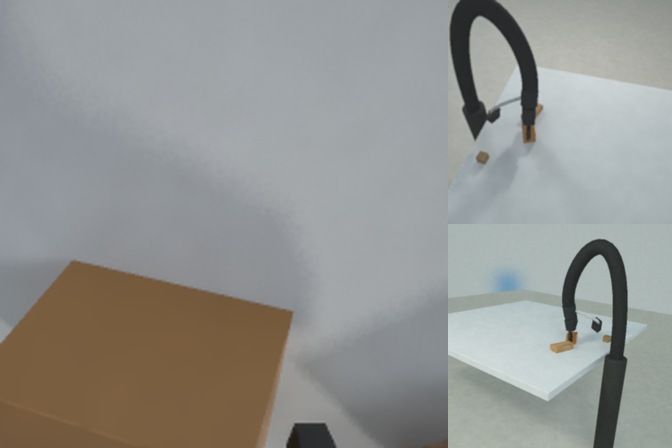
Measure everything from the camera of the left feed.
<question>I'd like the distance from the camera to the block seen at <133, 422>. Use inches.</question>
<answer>3.8</answer>
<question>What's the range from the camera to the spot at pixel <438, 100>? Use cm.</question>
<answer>9.9</answer>
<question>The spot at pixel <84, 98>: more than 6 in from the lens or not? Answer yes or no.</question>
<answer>no</answer>
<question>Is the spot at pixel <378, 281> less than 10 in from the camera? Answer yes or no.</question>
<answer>yes</answer>
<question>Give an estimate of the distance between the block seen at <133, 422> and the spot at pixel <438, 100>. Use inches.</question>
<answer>2.9</answer>
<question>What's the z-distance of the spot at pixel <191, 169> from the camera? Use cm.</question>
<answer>11.6</answer>
